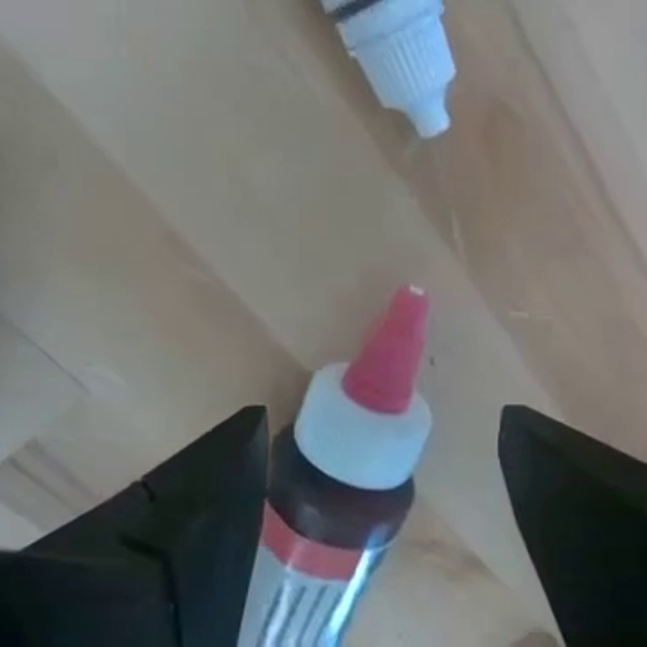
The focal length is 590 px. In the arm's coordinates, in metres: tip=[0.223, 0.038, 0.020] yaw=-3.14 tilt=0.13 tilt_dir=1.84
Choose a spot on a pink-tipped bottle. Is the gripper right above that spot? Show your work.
Pink-tipped bottle: at (345, 471)
Spot straight below the gripper: (379, 393)
Offset right in the image ≈ -0.007 m
Offset up in the image ≈ -0.015 m
Image right, in the arm's axes = (cos(yaw), sin(yaw)) = (cos(-3.14), sin(-3.14)) = (-1.000, -0.002)
Image up, in the arm's axes = (-sin(yaw), cos(yaw)) = (0.002, -1.000)
Move = offset right × image right + offset up × image up = -0.007 × (-1.000, -0.002) + (-0.015) × (0.002, -1.000) = (0.007, 0.015) m
Target = tip + move = (0.223, 0.038) + (0.007, 0.015) = (0.230, 0.053) m
Distance to move = √(0.007² + 0.015²) = 0.017 m
Lined up (within 0.02 m)? 0.017 < 0.02, so yes
